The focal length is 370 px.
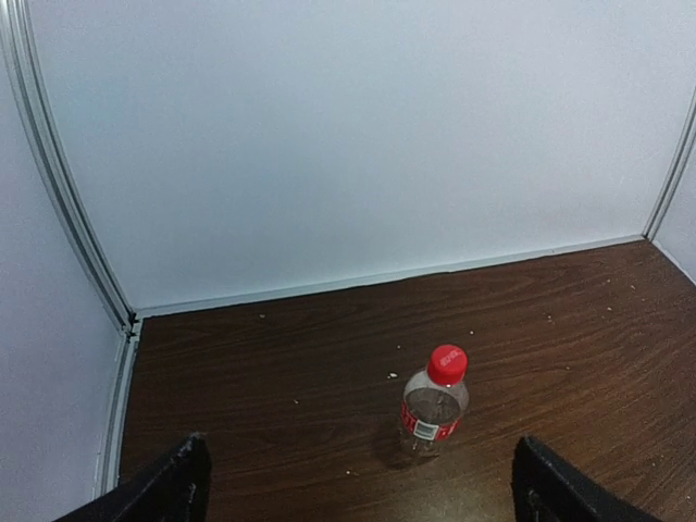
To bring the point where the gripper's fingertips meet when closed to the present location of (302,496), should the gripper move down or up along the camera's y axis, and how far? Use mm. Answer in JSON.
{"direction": "down", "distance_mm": 182}

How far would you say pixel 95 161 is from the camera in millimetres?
385

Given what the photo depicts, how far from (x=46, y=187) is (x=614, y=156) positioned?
0.947 metres

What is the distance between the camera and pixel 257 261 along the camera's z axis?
1.795 ft

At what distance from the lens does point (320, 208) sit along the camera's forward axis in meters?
0.517

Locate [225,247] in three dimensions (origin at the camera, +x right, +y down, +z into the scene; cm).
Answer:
(-19.6, -3.7, 52.0)

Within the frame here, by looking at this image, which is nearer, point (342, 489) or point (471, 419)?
point (342, 489)

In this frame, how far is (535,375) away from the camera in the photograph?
446 mm

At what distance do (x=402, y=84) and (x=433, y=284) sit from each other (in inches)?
12.40

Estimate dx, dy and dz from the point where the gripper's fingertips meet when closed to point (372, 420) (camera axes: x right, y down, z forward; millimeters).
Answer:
(17, 120, 313)

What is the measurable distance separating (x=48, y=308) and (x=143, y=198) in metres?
0.196

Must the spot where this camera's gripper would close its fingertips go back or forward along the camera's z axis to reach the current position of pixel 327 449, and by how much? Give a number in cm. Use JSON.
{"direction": "forward", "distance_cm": 28.3}

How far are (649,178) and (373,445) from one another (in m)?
0.810

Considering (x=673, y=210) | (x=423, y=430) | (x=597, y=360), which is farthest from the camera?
(x=673, y=210)

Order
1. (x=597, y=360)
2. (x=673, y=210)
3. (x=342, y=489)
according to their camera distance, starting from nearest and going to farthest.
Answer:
(x=342, y=489) < (x=597, y=360) < (x=673, y=210)

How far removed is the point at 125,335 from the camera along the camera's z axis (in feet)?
1.674

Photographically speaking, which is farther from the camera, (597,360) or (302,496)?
(597,360)

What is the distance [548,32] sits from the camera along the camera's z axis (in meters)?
0.406

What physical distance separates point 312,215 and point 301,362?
20.7 cm

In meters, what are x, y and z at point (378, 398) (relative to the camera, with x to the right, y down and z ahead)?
(0.026, 0.154, 0.429)

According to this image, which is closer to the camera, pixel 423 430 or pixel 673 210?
pixel 423 430

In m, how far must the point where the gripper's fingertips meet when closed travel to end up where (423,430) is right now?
0.246

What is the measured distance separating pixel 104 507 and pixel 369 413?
38.6cm

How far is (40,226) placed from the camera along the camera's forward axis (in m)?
0.334

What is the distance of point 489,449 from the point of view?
1.215 feet

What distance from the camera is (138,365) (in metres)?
0.451

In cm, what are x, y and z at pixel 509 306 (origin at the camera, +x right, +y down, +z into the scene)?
(24.2, 5.4, 54.8)
